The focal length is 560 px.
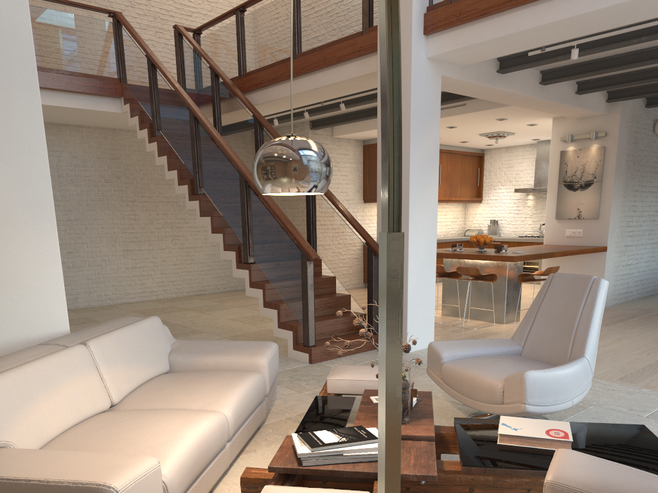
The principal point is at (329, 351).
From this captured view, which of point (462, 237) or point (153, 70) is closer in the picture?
point (153, 70)

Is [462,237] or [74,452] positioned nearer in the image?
[74,452]

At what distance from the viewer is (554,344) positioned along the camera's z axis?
3793 millimetres

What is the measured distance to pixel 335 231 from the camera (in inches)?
248

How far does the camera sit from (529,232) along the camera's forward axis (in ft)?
39.3

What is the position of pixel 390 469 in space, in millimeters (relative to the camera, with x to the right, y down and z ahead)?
(57, 111, 522)

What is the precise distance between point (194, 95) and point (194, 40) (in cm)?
71

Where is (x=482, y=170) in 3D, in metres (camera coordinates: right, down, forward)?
(3.43, -4.04, 12.52)

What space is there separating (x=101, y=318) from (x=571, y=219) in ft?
23.7

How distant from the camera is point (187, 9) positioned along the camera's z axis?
378 inches

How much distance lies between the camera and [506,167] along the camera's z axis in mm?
12118

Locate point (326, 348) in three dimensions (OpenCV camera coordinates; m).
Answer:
(-0.03, -0.02, 5.57)

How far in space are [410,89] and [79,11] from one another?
20.4ft

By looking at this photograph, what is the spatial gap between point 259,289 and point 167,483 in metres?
3.85

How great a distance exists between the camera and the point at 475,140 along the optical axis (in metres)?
11.0

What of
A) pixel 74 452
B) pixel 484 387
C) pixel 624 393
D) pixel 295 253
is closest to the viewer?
pixel 74 452

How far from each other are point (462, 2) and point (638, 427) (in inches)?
159

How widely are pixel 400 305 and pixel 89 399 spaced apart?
9.19ft

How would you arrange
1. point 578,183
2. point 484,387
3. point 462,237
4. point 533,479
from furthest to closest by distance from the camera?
point 462,237
point 578,183
point 484,387
point 533,479

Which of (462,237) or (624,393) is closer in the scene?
(624,393)

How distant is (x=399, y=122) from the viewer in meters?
0.46

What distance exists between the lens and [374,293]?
5.97m

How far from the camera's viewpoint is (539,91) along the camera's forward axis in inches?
263
